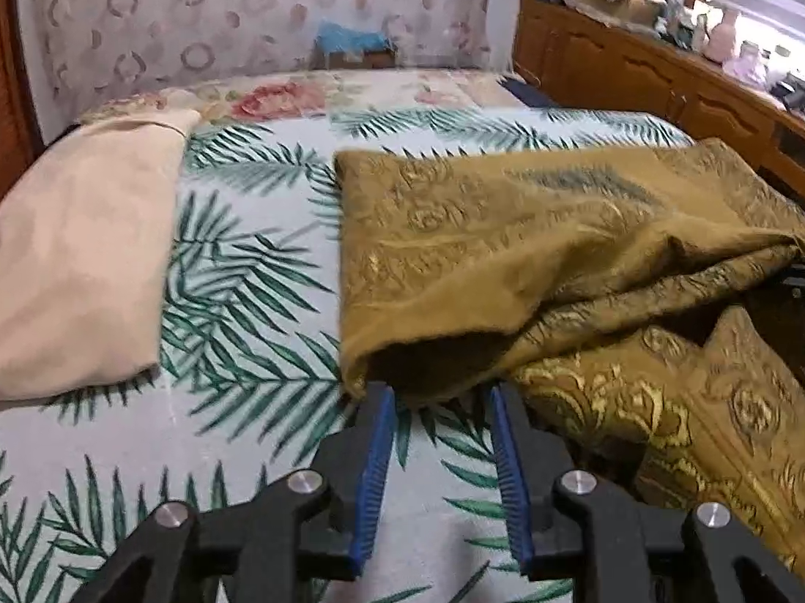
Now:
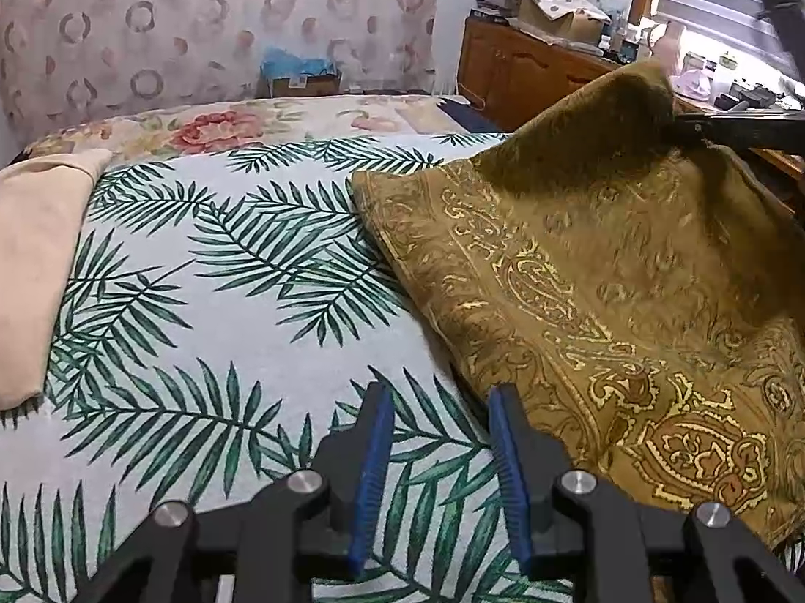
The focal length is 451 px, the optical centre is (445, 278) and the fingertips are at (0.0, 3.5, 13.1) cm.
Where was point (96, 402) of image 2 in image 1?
[229, 372]
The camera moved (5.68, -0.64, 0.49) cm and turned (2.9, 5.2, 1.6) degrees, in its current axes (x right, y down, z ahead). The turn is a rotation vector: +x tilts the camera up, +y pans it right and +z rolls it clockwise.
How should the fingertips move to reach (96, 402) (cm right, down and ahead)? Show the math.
Match in image 1: (229, 372)
Lens distortion: too large to triangulate
Depth by eye ≈ 15.6 cm
Right of the camera ≈ -16.1 cm
Down from the camera ≈ 5.7 cm
From the fingertips = (right, down, depth) - fingertips = (-16.1, 5.7, 15.6) - (0.0, 3.5, 13.1) = (-16.1, 2.2, 2.5) cm
If I closed now, would that point be between the fingertips? no
